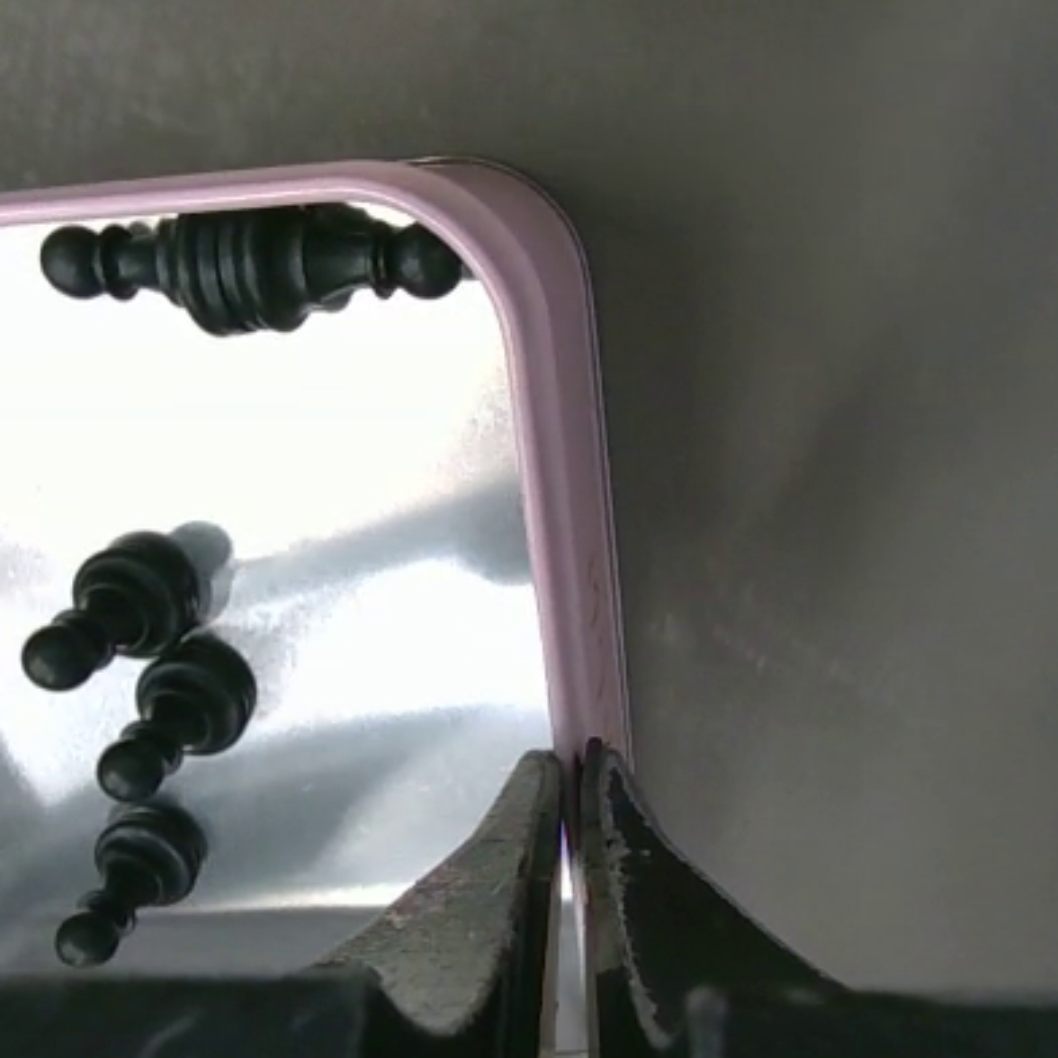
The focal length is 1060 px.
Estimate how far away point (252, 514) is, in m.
0.184
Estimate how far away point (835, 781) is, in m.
0.201
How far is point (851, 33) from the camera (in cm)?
14.9
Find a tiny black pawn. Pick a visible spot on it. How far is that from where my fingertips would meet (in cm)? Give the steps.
Where the fingertips would meet: pixel (575, 776), depth ≈ 14.9 cm
Tiny black pawn: pixel (136, 589), depth ≈ 18.4 cm
Forward = object depth − fingertip depth = 18.4 − 14.9 = 3.5 cm
Right of the fingertips ≈ -7.7 cm
Down from the fingertips ≈ -2.8 cm
Total distance = √(forward² + right² + down²) = √(3.5² + (-7.7)² + (-2.8)²) = 8.9 cm
